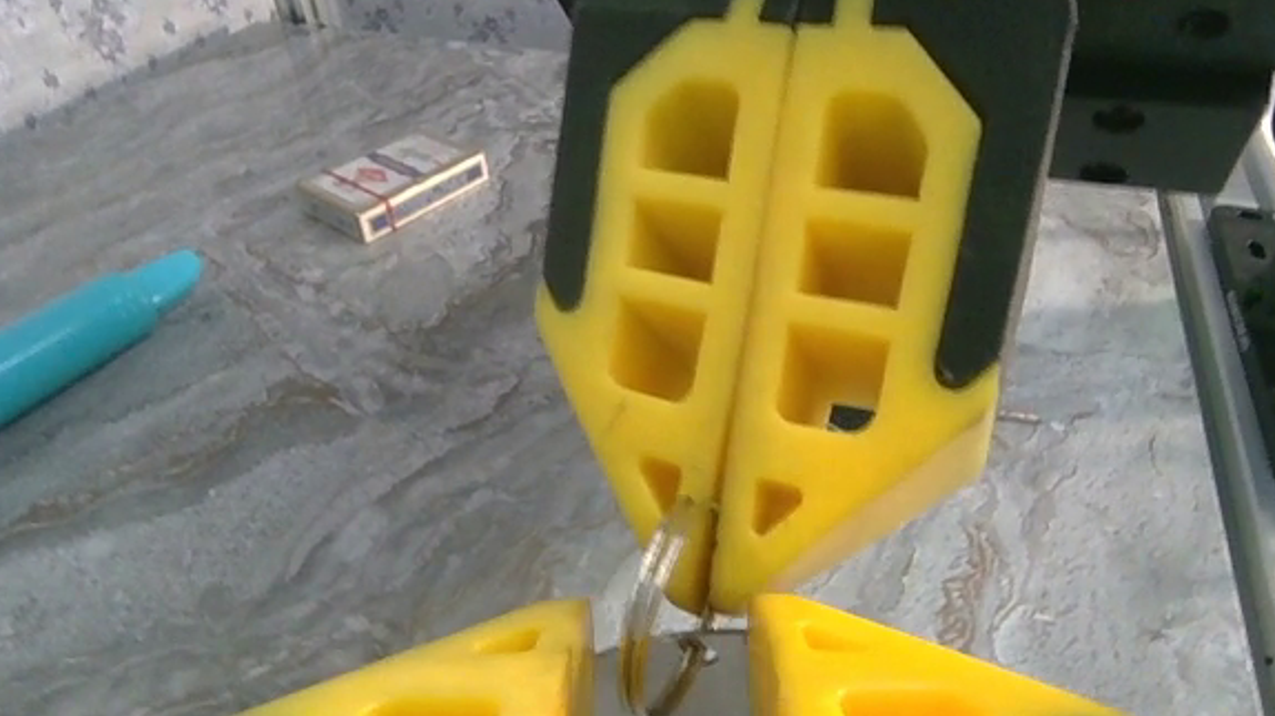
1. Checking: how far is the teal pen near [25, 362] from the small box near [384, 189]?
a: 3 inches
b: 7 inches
b
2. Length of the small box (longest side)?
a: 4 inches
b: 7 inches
a
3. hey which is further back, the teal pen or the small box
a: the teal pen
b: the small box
b
